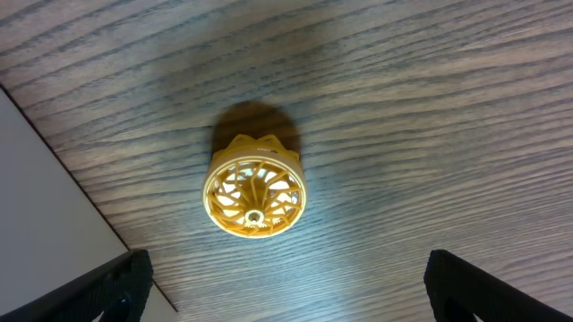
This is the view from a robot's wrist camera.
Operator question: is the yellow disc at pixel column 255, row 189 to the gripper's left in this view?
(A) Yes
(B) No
(A)
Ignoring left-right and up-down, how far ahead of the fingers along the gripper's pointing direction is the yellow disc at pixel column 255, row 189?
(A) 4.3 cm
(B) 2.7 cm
(A)
